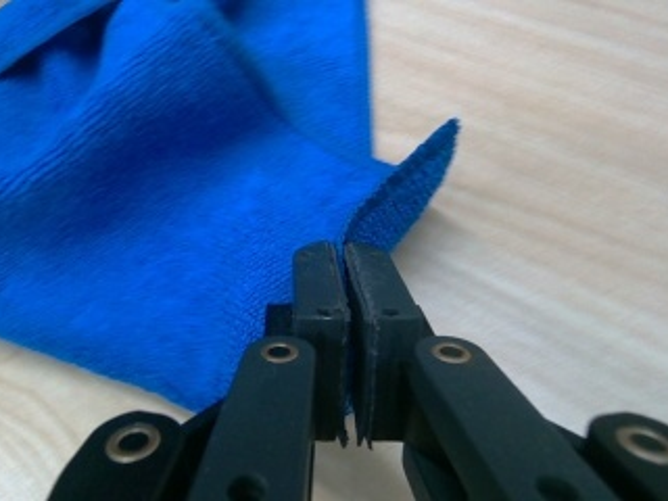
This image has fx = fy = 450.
**Which is nearer to the camera, would you say: the spot at pixel (514, 309) or the spot at pixel (464, 74)?**
spot at pixel (514, 309)

**Okay, the spot at pixel (65, 408) versus the spot at pixel (351, 51): which one's closer to the camera?**
spot at pixel (65, 408)

**What depth does the camera see the spot at pixel (552, 245) at? Report lengths in cm. No need to be exact. Number only.**
14

**Range to the spot at pixel (618, 165)? Report lengths in cm. No need to be exact. Number only.**
15

**Looking at this photo, what's the depth of the spot at pixel (128, 232)? Report lengths in cm. No need to be exact. Number only.**
14

**Estimate the true distance between the spot at pixel (464, 74) and the spot at pixel (65, 408). Report lengths in cm. No need to be exact. Number only.**
18

